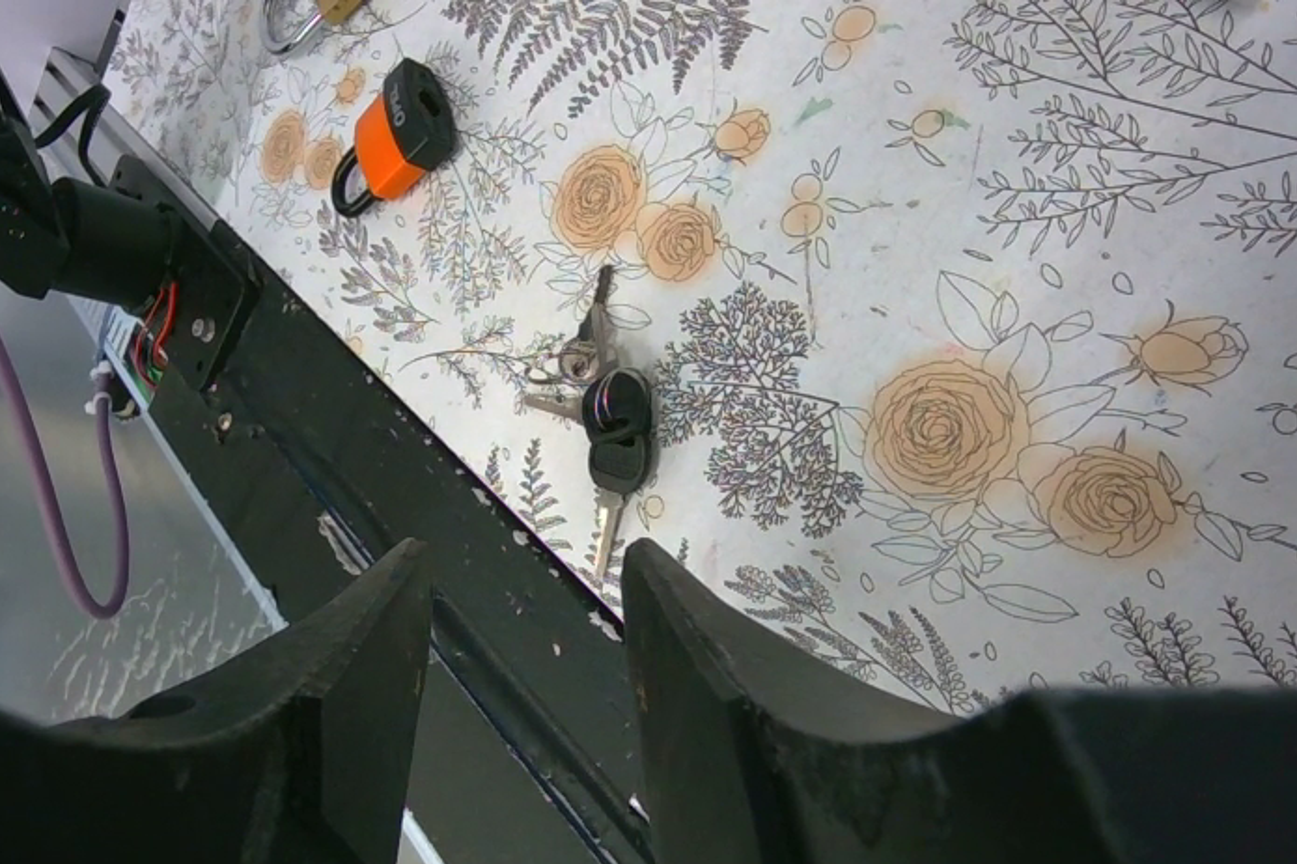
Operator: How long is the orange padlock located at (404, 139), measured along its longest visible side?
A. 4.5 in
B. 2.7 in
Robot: B
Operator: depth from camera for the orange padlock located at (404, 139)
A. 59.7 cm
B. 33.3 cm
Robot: B
